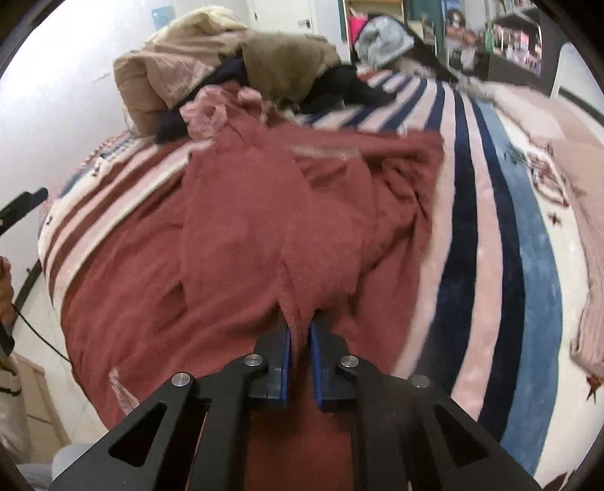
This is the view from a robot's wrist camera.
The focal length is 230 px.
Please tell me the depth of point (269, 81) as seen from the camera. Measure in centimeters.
35.6 cm

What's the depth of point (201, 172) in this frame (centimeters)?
25.7 cm

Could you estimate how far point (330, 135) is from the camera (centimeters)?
32.8 cm

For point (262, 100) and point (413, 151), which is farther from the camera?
point (262, 100)

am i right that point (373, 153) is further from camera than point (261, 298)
yes

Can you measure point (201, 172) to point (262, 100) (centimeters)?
20.4 cm

